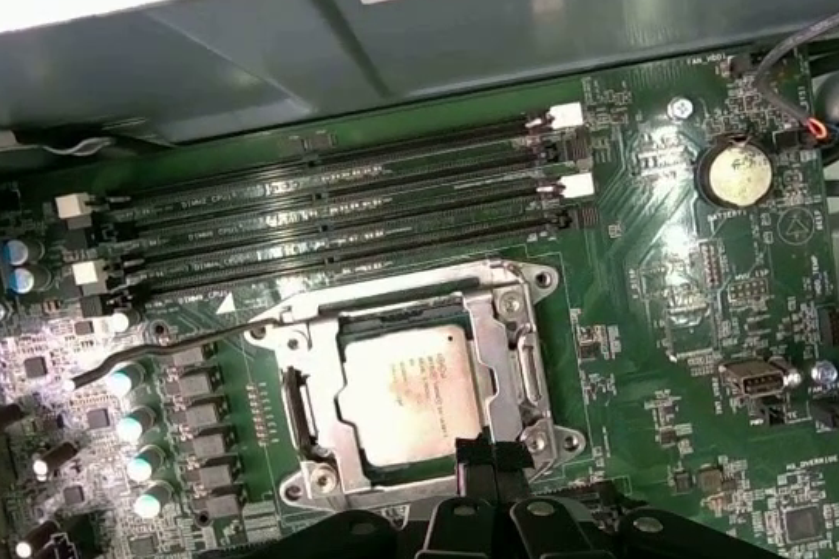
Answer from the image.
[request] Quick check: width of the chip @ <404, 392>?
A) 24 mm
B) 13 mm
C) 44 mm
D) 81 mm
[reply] C) 44 mm
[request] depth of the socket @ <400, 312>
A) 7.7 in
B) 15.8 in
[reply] A) 7.7 in
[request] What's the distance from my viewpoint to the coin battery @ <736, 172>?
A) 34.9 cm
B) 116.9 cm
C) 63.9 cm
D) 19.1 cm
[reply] D) 19.1 cm
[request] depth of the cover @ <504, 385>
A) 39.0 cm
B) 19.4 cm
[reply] B) 19.4 cm
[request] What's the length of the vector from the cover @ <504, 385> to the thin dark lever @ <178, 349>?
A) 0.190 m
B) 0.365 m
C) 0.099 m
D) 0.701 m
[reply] C) 0.099 m
